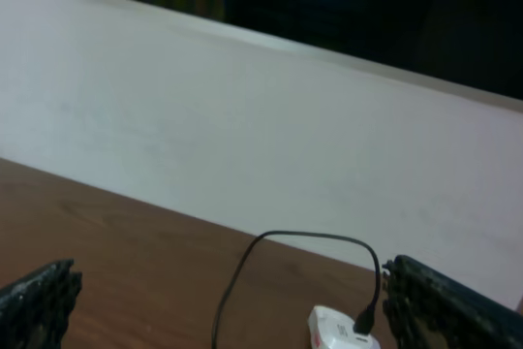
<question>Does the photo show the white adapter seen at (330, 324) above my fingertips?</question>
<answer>No.</answer>
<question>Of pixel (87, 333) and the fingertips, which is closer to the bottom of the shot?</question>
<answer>Pixel (87, 333) is nearer the bottom of the shot than the fingertips.</answer>
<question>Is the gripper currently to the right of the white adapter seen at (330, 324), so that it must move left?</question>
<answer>No.</answer>
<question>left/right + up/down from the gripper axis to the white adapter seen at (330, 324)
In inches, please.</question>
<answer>It's 4.8 inches to the right and 9.3 inches down.</answer>
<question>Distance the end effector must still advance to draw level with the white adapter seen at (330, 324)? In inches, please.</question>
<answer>Still 7.2 inches.</answer>
